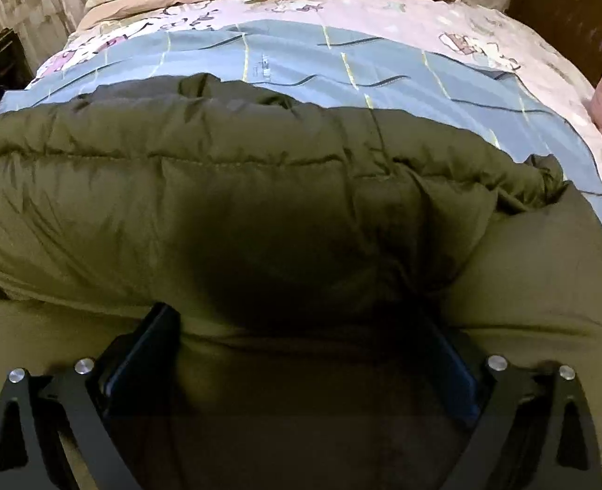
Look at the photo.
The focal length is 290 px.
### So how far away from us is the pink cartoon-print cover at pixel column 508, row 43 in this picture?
0.487 m

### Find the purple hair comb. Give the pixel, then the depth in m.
purple hair comb not found

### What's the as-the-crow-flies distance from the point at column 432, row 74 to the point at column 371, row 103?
0.150 m

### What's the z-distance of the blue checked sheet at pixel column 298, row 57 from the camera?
0.348 m

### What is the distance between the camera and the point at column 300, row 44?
0.369 m

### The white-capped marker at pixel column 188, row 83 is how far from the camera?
not visible

